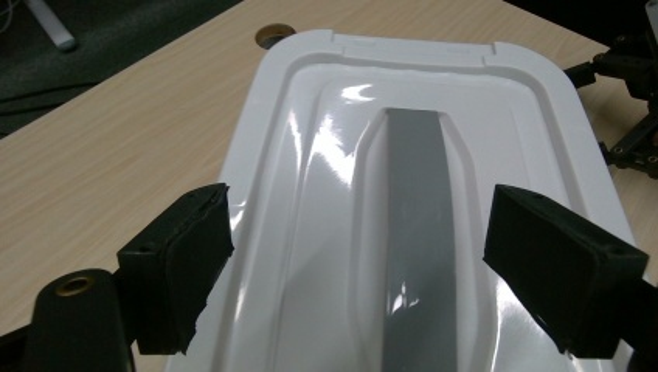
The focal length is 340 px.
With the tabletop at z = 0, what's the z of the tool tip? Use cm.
I'd estimate 15.9 cm.
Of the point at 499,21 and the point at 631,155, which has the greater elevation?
The point at 631,155 is higher.
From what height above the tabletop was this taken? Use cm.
It's 26.1 cm up.
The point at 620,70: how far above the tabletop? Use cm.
Its height is 5.5 cm.
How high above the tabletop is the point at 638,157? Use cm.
Its height is 5.0 cm.
